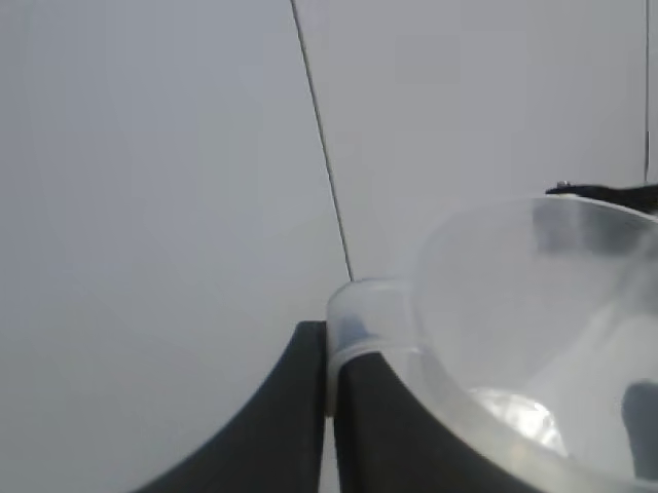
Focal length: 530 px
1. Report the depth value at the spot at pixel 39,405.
12.4 in
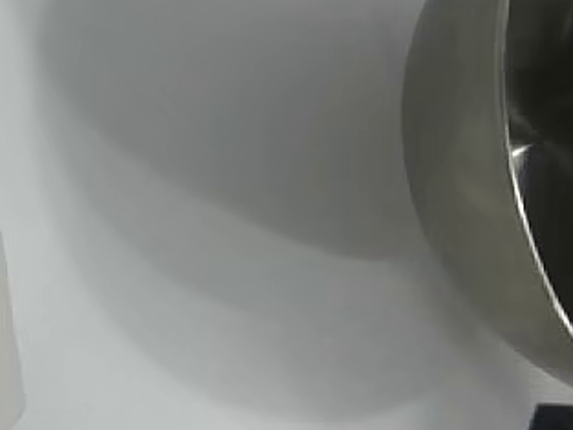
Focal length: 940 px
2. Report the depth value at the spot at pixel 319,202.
15.3 in
